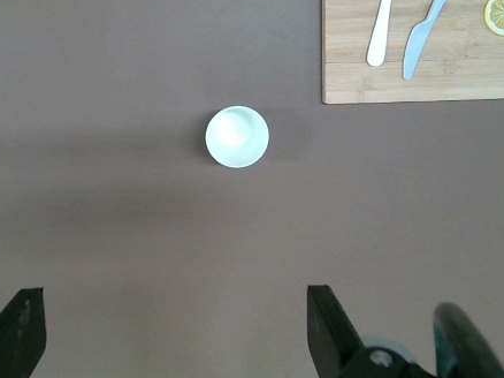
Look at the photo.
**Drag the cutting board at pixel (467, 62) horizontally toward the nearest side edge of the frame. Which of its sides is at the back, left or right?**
left

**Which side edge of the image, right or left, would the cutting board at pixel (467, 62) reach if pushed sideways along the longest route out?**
left

